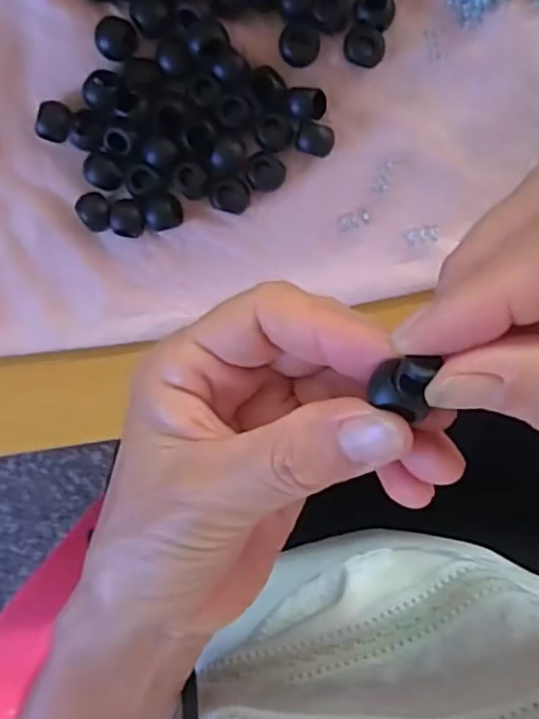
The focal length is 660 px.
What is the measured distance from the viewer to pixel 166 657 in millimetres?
219

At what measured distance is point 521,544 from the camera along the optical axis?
20.57 inches

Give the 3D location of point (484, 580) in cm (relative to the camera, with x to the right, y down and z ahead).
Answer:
(10.2, 10.4, 31.1)

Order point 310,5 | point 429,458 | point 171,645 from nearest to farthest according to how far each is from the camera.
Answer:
point 429,458
point 171,645
point 310,5

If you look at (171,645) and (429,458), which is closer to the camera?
(429,458)

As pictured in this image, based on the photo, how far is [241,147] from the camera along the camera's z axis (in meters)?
0.257

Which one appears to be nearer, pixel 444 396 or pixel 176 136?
pixel 444 396

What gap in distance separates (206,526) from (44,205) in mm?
162

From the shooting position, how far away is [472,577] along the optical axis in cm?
31.5

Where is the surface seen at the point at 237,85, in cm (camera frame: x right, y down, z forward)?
(-1.2, -10.6, 25.3)

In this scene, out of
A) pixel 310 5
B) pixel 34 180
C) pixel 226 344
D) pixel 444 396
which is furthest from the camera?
pixel 34 180

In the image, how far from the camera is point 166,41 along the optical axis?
9.78 inches

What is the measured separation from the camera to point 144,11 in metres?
0.246

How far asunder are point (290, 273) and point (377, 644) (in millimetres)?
182

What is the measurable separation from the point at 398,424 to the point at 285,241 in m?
0.137

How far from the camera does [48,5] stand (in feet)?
0.838

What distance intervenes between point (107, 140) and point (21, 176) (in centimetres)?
4.0

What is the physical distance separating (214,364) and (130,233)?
10.3 cm

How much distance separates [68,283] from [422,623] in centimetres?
22.5

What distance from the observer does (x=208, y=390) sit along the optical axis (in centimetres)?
19.1

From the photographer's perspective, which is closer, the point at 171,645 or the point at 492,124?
the point at 171,645

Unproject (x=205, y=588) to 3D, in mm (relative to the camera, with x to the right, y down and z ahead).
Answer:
(-18, 66, 197)

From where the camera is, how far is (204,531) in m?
0.177
